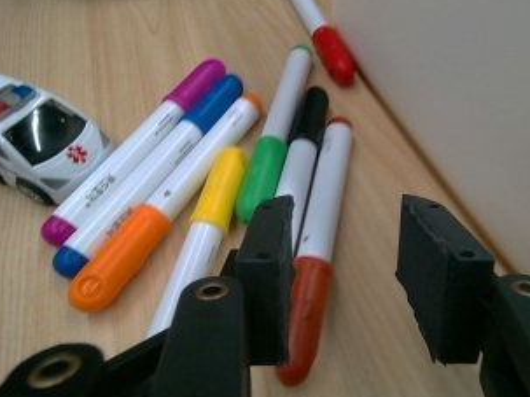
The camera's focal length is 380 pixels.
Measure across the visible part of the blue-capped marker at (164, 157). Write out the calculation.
Real span ≈ 13.2 cm
Endpoints: (58, 271), (238, 78)
Apparent span = √((238 − 58)² + (271 − 78)²) = 264 px
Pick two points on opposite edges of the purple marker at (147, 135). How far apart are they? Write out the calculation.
Real span ≈ 13.0 cm
Endpoints: (46, 240), (219, 62)
Apparent span = √((219 − 46)² + (240 − 62)²) = 248 px
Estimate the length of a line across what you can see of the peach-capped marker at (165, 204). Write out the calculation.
Real span ≈ 13.1 cm
Endpoints: (78, 307), (257, 97)
Apparent span = √((257 − 78)² + (307 − 97)²) = 276 px
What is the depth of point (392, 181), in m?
0.200
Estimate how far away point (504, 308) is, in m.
0.066
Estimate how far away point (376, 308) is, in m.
0.160
